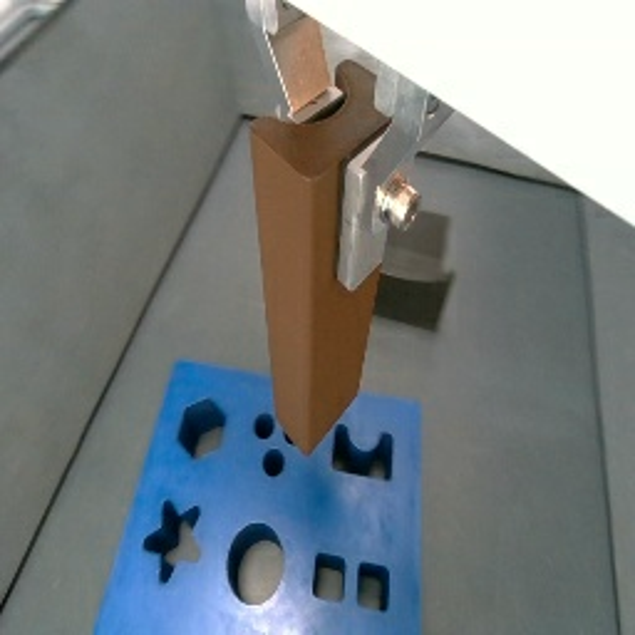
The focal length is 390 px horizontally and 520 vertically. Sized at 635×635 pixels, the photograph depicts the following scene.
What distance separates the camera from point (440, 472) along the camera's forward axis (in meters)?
0.37

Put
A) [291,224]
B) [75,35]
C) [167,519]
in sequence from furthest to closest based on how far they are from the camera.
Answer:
1. [75,35]
2. [167,519]
3. [291,224]

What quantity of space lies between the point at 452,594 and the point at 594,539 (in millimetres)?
135

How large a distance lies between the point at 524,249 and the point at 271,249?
444 mm

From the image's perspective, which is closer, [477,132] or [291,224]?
[291,224]

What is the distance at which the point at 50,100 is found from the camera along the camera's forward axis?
1.333 feet

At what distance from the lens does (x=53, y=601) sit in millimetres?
326

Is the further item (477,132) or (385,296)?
(477,132)

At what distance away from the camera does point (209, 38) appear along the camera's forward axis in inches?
22.84

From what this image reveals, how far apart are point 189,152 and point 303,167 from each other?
1.493 ft

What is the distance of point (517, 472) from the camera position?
367mm

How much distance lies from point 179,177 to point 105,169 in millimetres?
94

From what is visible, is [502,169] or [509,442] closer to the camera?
[509,442]

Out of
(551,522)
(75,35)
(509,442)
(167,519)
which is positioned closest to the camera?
(167,519)

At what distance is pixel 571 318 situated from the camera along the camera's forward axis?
0.44 meters

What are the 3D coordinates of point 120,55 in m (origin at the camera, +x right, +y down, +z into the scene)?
(-0.232, -0.243, 0.470)

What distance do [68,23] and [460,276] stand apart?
1.643ft

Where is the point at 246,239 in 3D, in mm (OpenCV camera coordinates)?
(-81, -78, 501)

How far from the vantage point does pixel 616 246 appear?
45.4 cm

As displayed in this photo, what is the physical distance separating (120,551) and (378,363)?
0.27 m

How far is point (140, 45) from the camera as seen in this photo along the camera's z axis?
1.619 ft

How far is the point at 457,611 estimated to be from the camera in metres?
0.32

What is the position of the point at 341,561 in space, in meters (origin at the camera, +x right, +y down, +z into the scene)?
(0.024, 0.142, 0.302)
